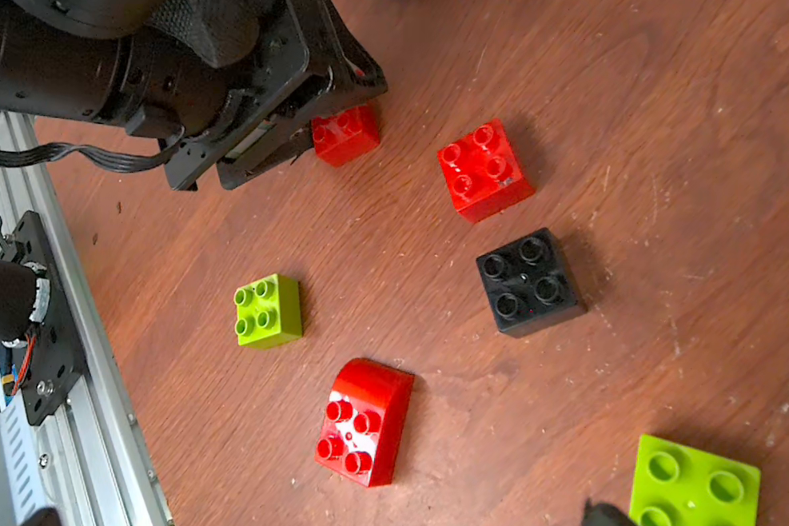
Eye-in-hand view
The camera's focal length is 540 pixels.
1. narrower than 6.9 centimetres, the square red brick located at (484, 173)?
Yep
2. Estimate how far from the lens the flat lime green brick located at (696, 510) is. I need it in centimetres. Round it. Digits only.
16
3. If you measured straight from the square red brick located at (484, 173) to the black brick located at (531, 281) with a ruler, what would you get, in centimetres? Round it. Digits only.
5
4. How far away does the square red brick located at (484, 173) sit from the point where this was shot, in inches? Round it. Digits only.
9
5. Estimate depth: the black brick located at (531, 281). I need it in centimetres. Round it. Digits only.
21
